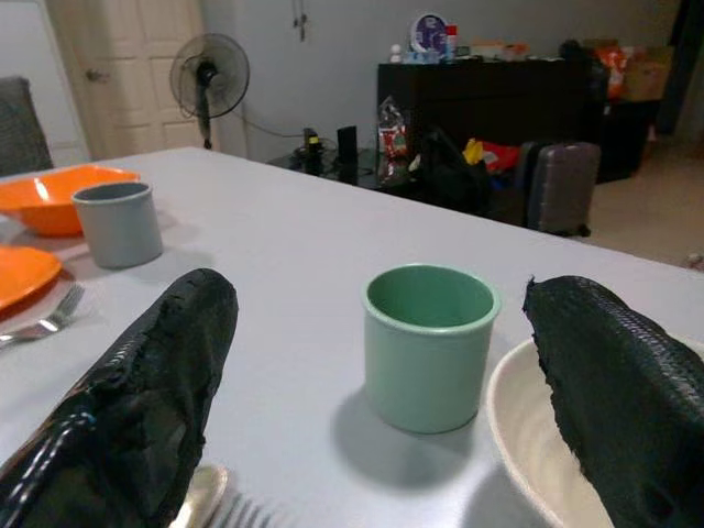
Query: Please report the distance between the lens and the white bowl. No need to be exact.
Result: 9 inches from the camera.
Query: Tell me if the pale green cup is wider than 4.6 inches.
Result: no
Query: Judging from the image, how far is the pale green cup located at (x=431, y=314) from the white bowl located at (x=541, y=464)? No need to be exact.
Result: Roughly 4 inches in a straight line.
Query: The pale green cup: how long? No need to be exact.
Result: Around 4 inches long.
Query: From the camera, how far is the pale green cup? No need to be exact.
Result: Roughly 12 inches.
